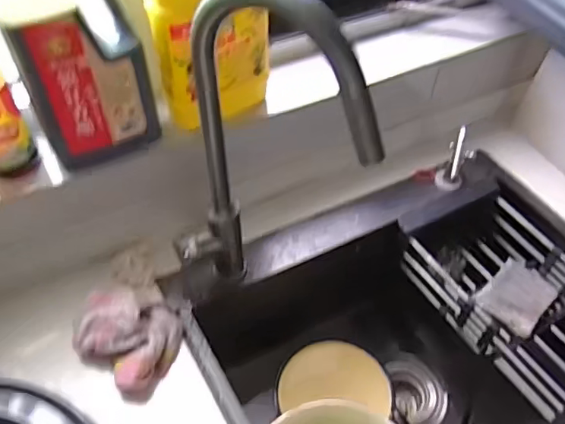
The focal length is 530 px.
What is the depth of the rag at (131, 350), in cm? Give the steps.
Edge pixels: (129, 286), (129, 401)
Actual span: about 14.3 cm
Span in pixels = 401 - 286 = 115 px
Distance from the camera = focal length * actual span / span in pixels = 530 * 14.3 / 115 = 65.9 cm
